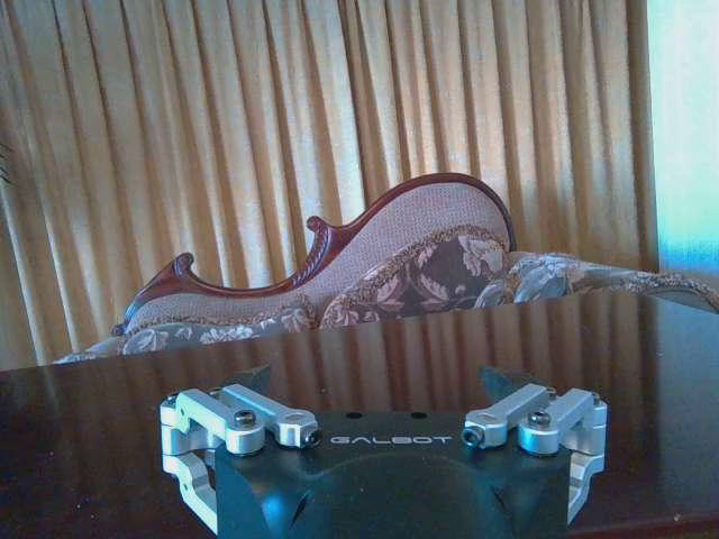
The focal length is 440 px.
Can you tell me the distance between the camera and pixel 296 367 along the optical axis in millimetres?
500

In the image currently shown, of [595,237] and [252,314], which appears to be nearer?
[252,314]

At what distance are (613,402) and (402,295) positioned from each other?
121.2 cm

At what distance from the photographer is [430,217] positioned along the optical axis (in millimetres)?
1743

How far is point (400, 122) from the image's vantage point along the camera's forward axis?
2315mm

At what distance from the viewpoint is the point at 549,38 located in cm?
225.4

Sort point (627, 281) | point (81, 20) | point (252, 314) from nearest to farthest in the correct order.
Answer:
point (627, 281) → point (252, 314) → point (81, 20)

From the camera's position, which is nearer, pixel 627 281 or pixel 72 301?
pixel 627 281

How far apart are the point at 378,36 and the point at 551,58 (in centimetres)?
90.9

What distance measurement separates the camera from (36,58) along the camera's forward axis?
2.18 m

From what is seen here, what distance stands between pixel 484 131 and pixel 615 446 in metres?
2.26

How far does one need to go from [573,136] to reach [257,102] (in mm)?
1665

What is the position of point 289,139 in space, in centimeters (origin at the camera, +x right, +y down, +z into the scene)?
(-33.7, -68.6, 227.0)

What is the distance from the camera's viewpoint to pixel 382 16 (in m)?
2.21

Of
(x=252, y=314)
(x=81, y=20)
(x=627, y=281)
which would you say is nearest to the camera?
(x=627, y=281)

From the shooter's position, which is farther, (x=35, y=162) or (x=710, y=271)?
(x=35, y=162)

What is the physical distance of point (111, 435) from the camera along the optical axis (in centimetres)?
39.4

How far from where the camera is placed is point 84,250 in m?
2.32

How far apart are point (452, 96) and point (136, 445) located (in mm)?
2311

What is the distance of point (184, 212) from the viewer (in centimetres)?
228.2

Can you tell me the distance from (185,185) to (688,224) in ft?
7.56

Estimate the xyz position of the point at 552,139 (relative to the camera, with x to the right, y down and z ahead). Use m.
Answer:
(1.056, -0.709, 2.335)

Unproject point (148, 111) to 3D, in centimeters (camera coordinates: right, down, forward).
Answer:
(-105.2, -82.2, 223.3)
